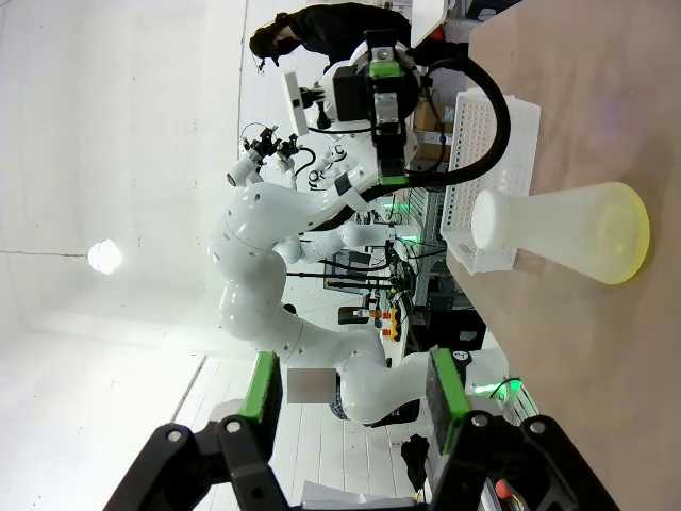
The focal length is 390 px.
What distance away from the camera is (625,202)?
1.017 ft

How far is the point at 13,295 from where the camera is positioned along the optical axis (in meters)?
3.27

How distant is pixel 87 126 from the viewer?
11.987ft

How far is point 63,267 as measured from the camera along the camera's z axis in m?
3.98

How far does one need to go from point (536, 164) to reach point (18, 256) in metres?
4.90

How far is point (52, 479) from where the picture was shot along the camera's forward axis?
192.4 cm

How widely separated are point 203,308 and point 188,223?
1.05 meters

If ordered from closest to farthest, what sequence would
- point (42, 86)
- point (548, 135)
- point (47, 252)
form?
point (548, 135), point (42, 86), point (47, 252)

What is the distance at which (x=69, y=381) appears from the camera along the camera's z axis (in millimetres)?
2892

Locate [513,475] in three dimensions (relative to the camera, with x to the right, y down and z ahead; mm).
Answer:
(48, 61, 90)

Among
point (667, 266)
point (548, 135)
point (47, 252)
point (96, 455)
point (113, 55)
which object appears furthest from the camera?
point (47, 252)

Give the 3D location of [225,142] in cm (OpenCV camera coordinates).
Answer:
(-133.8, -136.2, 404.5)

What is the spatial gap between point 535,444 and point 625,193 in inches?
13.75

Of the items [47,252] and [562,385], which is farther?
[47,252]

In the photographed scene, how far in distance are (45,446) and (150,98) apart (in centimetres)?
370.2

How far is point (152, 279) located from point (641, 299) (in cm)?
507.5

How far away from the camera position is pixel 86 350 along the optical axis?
10.914 feet

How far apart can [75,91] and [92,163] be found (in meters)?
0.94

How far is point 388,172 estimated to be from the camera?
0.35 meters

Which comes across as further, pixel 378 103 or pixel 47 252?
pixel 47 252

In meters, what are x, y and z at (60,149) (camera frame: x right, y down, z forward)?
(-3.368, -1.344, 3.526)

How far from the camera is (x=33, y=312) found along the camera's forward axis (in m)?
3.59

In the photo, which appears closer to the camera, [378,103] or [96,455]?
[378,103]
